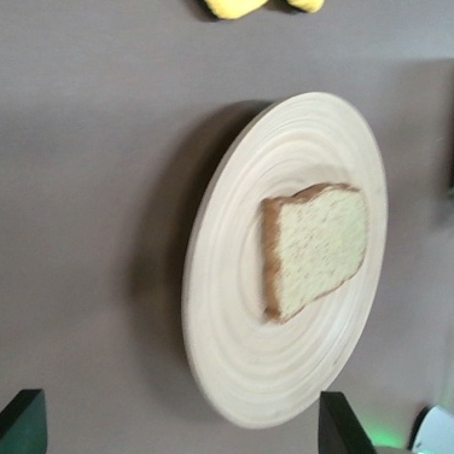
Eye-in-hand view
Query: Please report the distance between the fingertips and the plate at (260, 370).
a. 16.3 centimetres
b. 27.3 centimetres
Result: b
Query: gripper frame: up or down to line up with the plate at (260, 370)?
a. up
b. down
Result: b
